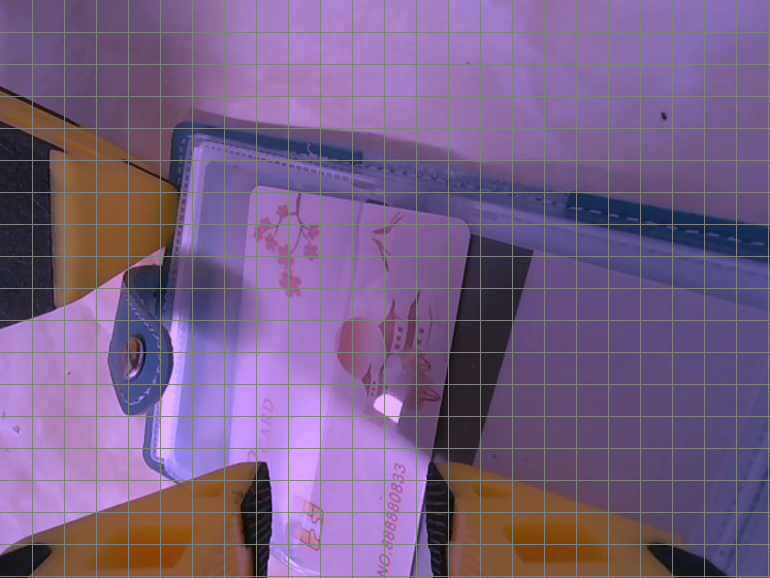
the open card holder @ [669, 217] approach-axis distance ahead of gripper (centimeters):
1.8
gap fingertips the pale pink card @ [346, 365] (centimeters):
3.2
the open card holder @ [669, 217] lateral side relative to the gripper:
right
